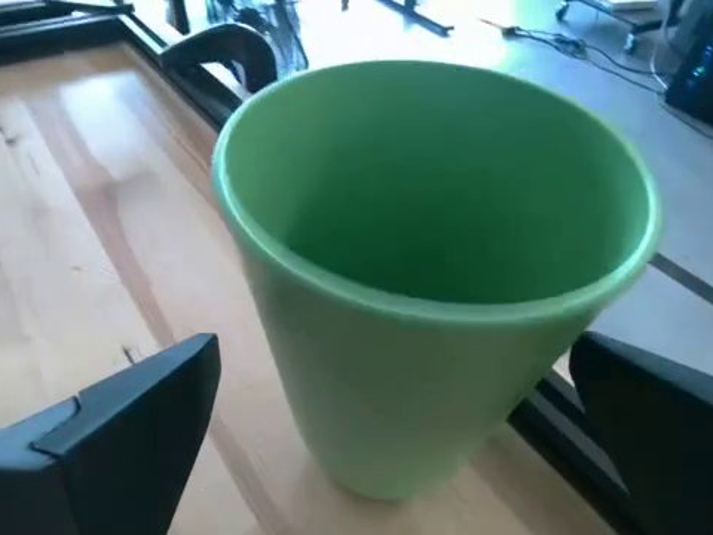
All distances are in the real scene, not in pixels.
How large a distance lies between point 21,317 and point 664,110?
8.560 ft

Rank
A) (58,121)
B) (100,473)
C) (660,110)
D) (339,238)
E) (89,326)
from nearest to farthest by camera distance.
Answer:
(100,473)
(339,238)
(89,326)
(58,121)
(660,110)

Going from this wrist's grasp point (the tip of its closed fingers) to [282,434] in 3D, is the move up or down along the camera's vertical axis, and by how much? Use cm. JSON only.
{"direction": "down", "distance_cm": 4.4}

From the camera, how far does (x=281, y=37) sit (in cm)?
197.8

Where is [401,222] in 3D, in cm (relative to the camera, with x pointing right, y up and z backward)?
(1.2, 1.2, -13.4)

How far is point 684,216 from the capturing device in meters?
1.653

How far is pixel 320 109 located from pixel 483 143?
0.039 metres

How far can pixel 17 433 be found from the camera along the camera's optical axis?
0.063 m

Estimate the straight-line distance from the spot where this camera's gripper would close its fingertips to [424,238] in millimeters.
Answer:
37

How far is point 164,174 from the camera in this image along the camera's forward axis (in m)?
0.288

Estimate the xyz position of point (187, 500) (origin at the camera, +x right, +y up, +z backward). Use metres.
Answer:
(-0.058, -0.080, -0.165)

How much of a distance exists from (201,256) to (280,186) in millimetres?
144

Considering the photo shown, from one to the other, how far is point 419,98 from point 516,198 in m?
0.033

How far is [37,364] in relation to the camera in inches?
7.75

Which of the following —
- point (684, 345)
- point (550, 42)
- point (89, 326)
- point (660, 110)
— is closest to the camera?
point (89, 326)

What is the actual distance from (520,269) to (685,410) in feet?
0.161

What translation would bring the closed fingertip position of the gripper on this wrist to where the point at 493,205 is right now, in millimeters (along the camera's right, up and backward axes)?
(23, 34, -10)

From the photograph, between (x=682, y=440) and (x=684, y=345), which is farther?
(x=684, y=345)

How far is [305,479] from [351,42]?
2.636 metres

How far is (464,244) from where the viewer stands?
12.9 centimetres

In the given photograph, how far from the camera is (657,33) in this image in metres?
2.623

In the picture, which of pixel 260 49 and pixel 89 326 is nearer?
pixel 89 326

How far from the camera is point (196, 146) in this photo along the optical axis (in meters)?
0.310

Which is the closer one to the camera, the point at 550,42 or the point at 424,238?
the point at 424,238

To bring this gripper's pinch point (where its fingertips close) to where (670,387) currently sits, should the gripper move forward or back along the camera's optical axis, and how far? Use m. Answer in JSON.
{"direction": "back", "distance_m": 0.031}

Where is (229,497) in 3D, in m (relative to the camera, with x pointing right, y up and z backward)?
(-0.044, -0.079, -0.166)

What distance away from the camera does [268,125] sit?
10.3 cm
